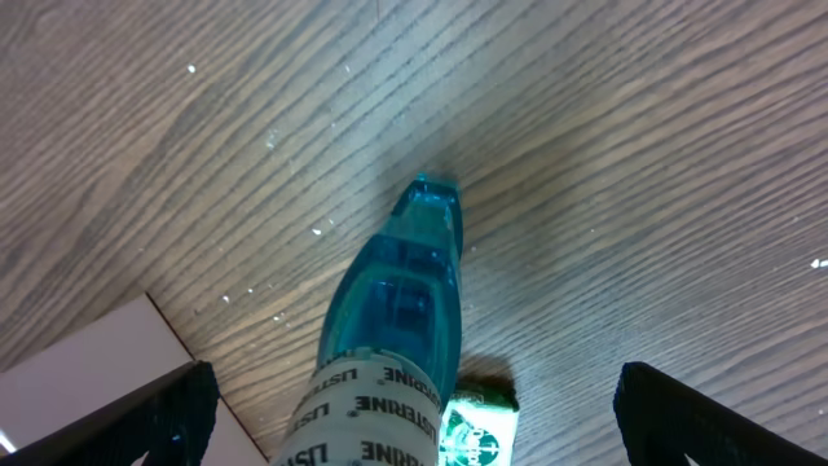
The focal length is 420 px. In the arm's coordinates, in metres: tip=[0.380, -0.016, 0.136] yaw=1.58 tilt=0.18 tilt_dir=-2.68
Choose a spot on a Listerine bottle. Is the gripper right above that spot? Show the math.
Listerine bottle: at (371, 405)
Spot straight below the gripper: (409, 385)
Error right in the image ~ -0.006 m
Error up in the image ~ 0.007 m, after correcting for the viewing angle (in raw pixels, the point is below the landing spot)
Image right, in the arm's axes = (cos(yaw), sin(yaw)) = (cos(1.58), sin(1.58)) = (-0.009, 1.000)
Image up, in the arm's axes = (-sin(yaw), cos(yaw)) = (-1.000, -0.009)
Move = error right * image right + error up * image up = -0.006 * (-0.009, 1.000) + 0.007 * (-1.000, -0.009) = (-0.007, -0.006) m
New position = tip + move = (0.380, -0.016) + (-0.007, -0.006) = (0.373, -0.022) m
Length of the move = sqrt((-0.007)**2 + (-0.006)**2) = 0.009 m
Lined up (within 0.02 m)? 0.009 < 0.02, so yes
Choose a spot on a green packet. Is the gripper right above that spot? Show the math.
Green packet: at (479, 426)
Spot straight below the gripper: (409, 385)
Error right in the image ~ 0.028 m
Error up in the image ~ -0.107 m
Image right, in the arm's axes = (cos(yaw), sin(yaw)) = (cos(1.58), sin(1.58)) = (-0.009, 1.000)
Image up, in the arm's axes = (-sin(yaw), cos(yaw)) = (-1.000, -0.009)
Move = error right * image right + error up * image up = 0.028 * (-0.009, 1.000) + (-0.107) * (-1.000, -0.009) = (0.107, 0.029) m
New position = tip + move = (0.380, -0.016) + (0.107, 0.029) = (0.487, 0.013) m
Length of the move = sqrt(0.107**2 + 0.029**2) = 0.111 m
Lined up (within 0.02 m)? 0.111 >= 0.02, so no
